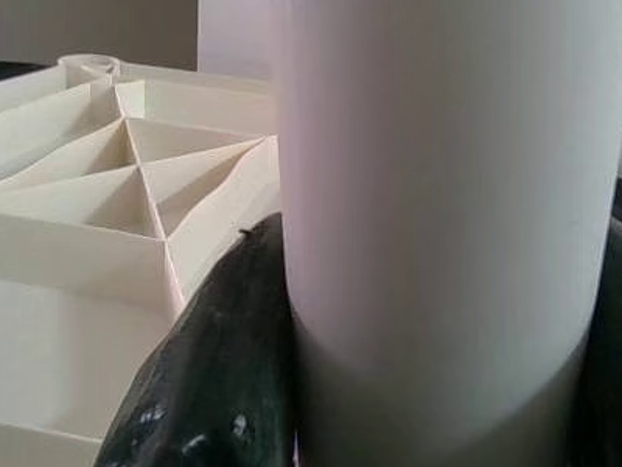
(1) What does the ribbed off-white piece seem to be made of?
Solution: It seems to be made of molded plastic.
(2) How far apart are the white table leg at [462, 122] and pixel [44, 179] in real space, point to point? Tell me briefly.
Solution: The straight-line distance between the white table leg at [462, 122] and pixel [44, 179] is 30.0 cm.
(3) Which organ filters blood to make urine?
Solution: The kidney
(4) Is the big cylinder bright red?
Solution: No, the big cylinder is white.
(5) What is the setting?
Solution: Indoors, by an off-white ribbed panel
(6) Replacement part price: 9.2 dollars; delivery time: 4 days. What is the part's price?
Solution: The replacement part costs 9.2 dollars.
